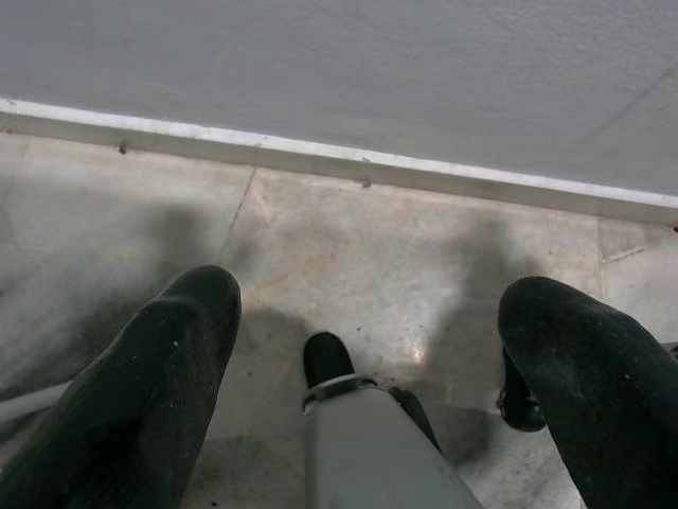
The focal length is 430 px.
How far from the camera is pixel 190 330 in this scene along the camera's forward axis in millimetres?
71

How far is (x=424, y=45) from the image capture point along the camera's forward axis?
0.33 m

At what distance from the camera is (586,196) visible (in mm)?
588

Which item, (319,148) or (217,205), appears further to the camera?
(217,205)

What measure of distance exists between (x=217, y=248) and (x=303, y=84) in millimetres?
312

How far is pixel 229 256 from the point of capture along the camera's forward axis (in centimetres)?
64.0

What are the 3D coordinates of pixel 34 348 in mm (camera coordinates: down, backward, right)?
(142, -619, -446)

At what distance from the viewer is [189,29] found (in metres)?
0.35

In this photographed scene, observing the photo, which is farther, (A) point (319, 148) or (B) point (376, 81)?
(A) point (319, 148)

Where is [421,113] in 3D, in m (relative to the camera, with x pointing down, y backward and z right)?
(-0.142, -0.443, 0.083)

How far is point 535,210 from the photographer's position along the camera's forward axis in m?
0.66

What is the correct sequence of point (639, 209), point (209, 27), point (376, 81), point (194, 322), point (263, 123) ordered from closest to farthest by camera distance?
point (194, 322)
point (209, 27)
point (376, 81)
point (263, 123)
point (639, 209)

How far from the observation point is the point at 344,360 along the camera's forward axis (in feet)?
2.01

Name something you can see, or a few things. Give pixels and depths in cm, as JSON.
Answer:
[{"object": "skirting strip", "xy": [319, 159], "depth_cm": 58.5}, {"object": "tiled floor", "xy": [350, 244], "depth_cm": 64.8}]

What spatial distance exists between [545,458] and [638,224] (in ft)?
1.28

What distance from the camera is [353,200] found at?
25.71 inches

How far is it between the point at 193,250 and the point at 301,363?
232 millimetres

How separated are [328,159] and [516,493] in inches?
21.57
